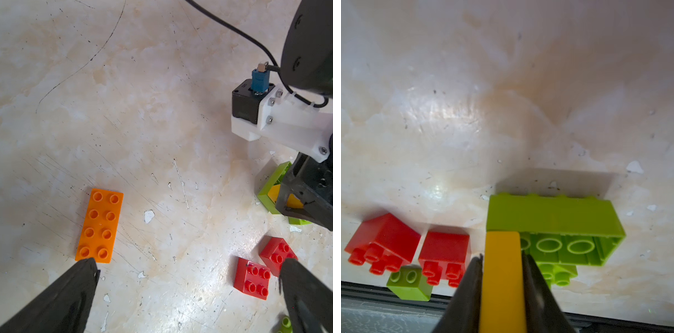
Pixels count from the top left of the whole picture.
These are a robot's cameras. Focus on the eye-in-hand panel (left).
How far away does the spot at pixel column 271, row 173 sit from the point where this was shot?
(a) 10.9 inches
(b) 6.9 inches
a
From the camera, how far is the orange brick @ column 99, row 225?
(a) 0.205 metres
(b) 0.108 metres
a
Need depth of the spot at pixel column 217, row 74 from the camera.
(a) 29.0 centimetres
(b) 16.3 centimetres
a
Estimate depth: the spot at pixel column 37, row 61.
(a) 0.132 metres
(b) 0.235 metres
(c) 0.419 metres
b
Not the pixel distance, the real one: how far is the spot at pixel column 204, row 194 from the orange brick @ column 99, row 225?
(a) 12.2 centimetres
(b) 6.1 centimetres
a
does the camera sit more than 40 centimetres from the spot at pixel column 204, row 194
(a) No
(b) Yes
a
